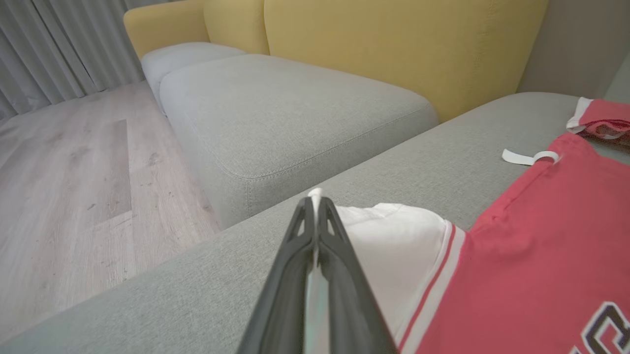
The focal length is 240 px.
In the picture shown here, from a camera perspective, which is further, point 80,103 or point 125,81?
point 125,81

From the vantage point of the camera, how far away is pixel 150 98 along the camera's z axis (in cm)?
203.7

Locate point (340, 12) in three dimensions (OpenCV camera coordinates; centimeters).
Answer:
(8.6, -58.9, 79.3)

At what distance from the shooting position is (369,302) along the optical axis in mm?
61

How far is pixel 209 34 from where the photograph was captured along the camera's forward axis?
6.767 ft

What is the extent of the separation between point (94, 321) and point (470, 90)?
78.0 centimetres

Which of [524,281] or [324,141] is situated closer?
[524,281]

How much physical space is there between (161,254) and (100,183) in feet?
2.120

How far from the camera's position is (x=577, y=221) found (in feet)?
0.654

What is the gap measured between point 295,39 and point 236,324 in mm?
1175

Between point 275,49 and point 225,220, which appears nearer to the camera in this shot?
point 225,220

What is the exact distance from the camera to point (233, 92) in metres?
0.675

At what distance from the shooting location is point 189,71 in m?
0.999

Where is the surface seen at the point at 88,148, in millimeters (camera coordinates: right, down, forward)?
(-1327, -232, 1358)

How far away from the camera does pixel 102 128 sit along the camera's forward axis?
157.8 cm

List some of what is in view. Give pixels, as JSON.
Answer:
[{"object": "white sleeve", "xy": [393, 236]}]

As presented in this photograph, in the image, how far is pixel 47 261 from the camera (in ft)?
2.342

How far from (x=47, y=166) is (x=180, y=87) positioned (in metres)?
1.070
